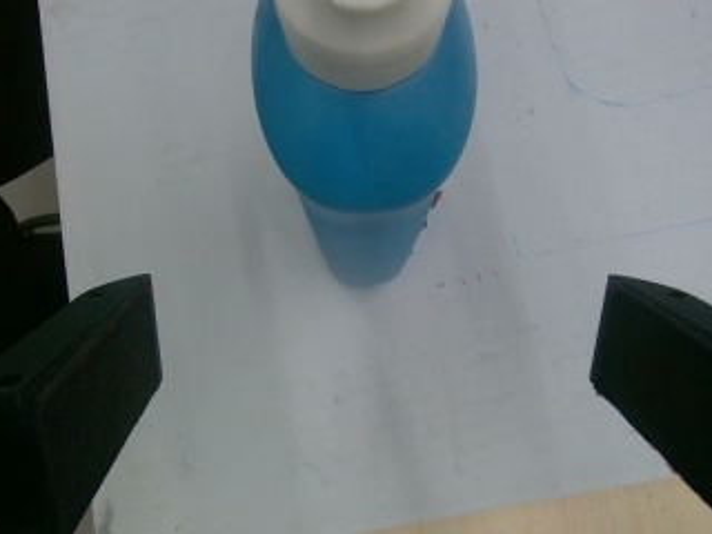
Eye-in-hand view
Prompt: How far off is the blue bottle at (363, 134) from whoever took this picture?
(1) 4.1 inches
(2) 1.2 inches
(3) 7.5 inches
(4) 2.2 inches
Response: 1

Prompt: From the surface at (390, 101), how far is the blue bottle at (363, 134)?
Response: 0.3 inches.

Prompt: is the surface at (423, 252) more distant from the lens than the surface at (434, 58)
(1) Yes
(2) No
Response: 1

Prompt: Depth of the surface at (383, 143) from the viewer?
(1) 35.3 inches
(2) 8.4 inches
(3) 17.2 inches
(4) 4.1 inches
Response: 4

Prompt: Tell me the distance between the camera and the surface at (675, 499).
(1) 17.9 inches
(2) 3.3 inches
(3) 5.8 inches
(4) 10.2 inches
Response: 4

